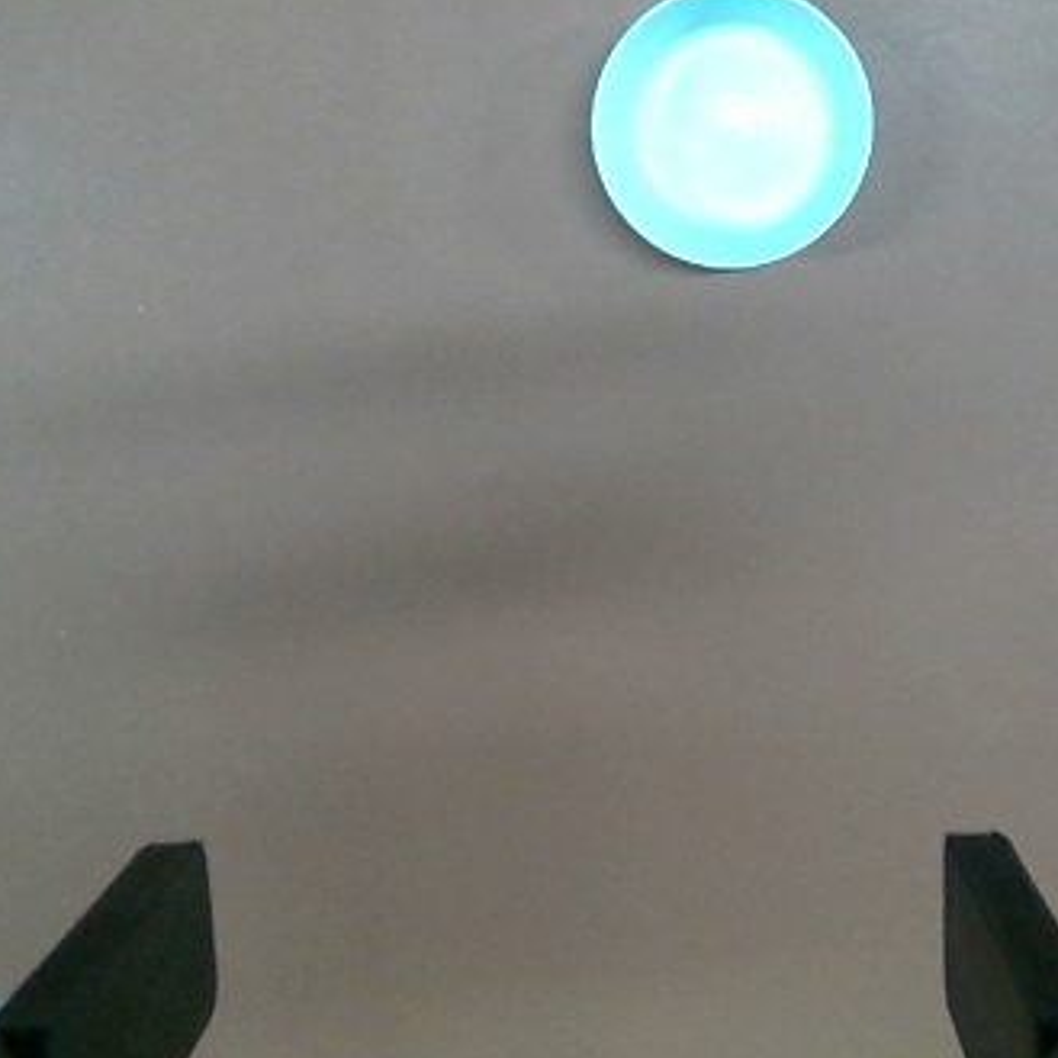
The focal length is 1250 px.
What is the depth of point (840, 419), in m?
0.599
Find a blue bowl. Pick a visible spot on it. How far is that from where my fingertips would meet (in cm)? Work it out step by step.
Where the fingertips would meet: at (579, 857), depth ~ 16.4 cm
Blue bowl: at (731, 130), depth ~ 57.0 cm
Forward = object depth - fingertip depth = 57.0 - 16.4 = 40.6 cm
Right of the fingertips ~ 4.3 cm
Down from the fingertips ~ -18.5 cm
Straight-line distance = sqrt(forward**2 + right**2 + down**2) = sqrt(40.6**2 + 4.3**2 + (-18.5)**2) = 44.8 cm
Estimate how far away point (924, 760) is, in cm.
62.9
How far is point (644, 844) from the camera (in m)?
0.650
